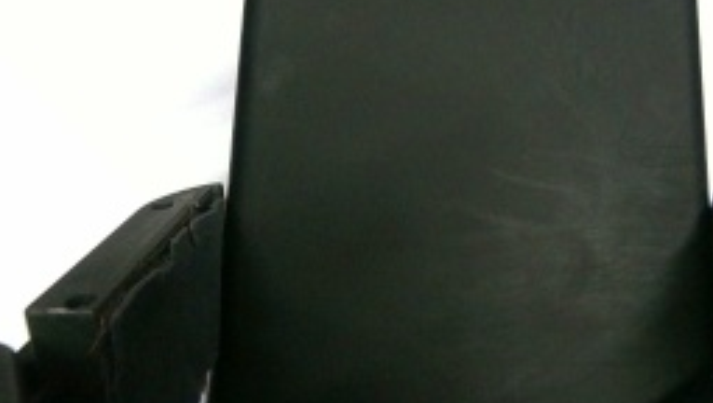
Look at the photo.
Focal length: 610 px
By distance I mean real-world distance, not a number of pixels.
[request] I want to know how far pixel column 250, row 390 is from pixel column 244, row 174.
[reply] 3.5 cm
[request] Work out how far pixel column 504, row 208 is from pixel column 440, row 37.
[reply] 3.1 cm
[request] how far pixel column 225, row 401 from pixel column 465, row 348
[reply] 3.8 cm
